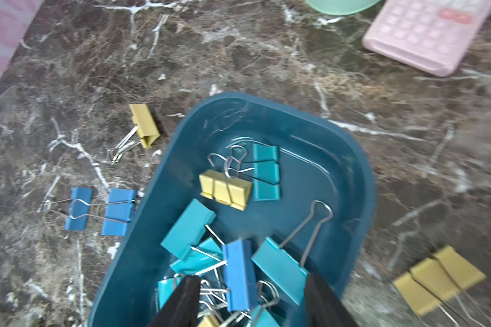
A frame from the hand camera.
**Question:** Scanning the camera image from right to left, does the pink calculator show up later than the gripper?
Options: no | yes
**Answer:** no

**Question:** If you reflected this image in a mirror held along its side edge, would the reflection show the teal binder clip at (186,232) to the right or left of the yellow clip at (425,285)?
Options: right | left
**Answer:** right

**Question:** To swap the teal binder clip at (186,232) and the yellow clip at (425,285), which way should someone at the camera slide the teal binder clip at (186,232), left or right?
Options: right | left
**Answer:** right

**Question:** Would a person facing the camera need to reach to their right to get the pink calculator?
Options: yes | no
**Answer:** no

